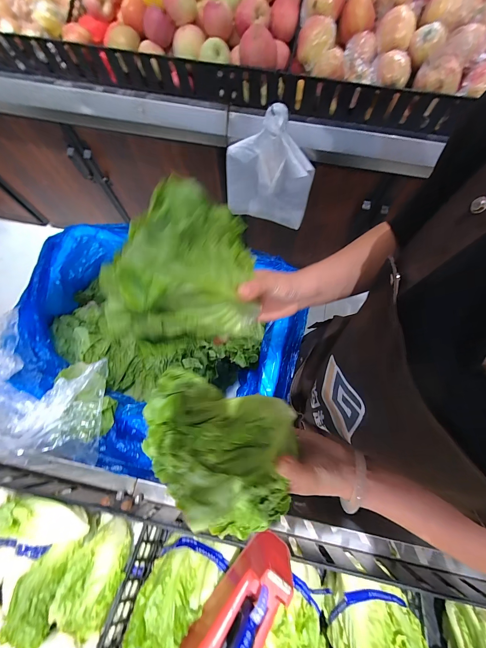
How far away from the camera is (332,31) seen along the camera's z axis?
722 millimetres

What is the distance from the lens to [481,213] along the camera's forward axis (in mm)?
190

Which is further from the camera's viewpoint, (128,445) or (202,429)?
(128,445)

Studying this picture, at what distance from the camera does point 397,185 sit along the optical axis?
921 mm

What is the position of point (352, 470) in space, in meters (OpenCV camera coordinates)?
(0.132, 0.177, 0.310)

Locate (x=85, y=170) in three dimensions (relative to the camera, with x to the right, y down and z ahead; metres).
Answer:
(-0.660, -0.641, 1.193)

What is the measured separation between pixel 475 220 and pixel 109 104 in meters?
1.12

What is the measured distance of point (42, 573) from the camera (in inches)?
15.15

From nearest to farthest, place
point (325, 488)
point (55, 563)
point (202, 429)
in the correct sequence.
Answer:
point (202, 429) → point (325, 488) → point (55, 563)

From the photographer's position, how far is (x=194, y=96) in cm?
85.6

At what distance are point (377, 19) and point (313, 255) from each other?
689 mm

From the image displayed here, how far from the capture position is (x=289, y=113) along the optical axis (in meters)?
0.81

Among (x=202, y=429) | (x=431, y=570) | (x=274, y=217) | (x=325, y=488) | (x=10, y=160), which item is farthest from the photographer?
(x=10, y=160)

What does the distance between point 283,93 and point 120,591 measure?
115.0 centimetres

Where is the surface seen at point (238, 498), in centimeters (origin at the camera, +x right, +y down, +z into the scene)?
(-0.3, 15.4, 23.0)

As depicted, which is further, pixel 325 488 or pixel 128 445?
pixel 128 445

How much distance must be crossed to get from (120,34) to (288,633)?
1.41m

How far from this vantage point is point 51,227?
1.72 meters

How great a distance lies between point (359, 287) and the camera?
0.40 metres

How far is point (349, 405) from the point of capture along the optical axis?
1.086 feet

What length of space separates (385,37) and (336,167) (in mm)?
290

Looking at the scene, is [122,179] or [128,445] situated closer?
[128,445]

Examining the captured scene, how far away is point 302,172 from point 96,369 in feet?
2.69
